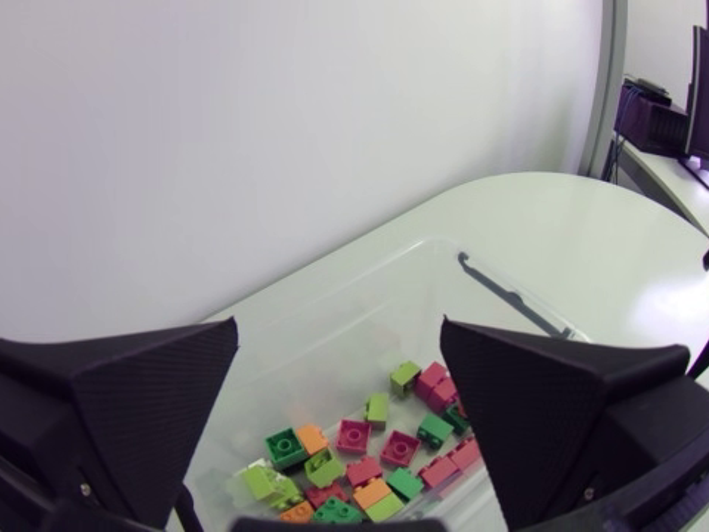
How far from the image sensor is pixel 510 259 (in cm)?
51.7

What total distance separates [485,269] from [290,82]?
0.322 metres

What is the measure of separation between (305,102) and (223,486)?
43.8 centimetres

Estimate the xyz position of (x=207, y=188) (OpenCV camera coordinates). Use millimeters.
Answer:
(-184, -96, 384)

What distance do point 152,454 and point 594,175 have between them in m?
1.007

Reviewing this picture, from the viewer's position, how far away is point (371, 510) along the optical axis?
0.245 m

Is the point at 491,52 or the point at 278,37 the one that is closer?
the point at 278,37

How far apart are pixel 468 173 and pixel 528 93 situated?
13.12 inches

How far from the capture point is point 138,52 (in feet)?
0.787

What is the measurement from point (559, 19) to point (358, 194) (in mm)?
924

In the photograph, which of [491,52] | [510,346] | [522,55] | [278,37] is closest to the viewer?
[510,346]

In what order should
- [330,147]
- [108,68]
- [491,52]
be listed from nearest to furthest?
[108,68]
[330,147]
[491,52]

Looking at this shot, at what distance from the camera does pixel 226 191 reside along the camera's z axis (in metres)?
0.404

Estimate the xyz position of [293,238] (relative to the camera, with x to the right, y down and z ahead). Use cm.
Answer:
(-9.6, -4.2, 51.8)

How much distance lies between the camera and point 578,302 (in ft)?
1.431

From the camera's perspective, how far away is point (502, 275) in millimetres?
269

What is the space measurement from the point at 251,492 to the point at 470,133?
74.4 cm

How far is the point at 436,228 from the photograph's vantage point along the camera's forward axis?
0.595m

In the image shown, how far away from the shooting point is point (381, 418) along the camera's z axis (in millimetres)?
316

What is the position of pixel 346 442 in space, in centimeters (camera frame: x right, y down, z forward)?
(-0.6, 18.3, 31.2)

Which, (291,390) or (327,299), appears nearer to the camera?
(327,299)

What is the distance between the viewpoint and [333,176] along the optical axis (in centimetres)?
50.4

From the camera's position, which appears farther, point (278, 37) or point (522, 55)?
point (522, 55)
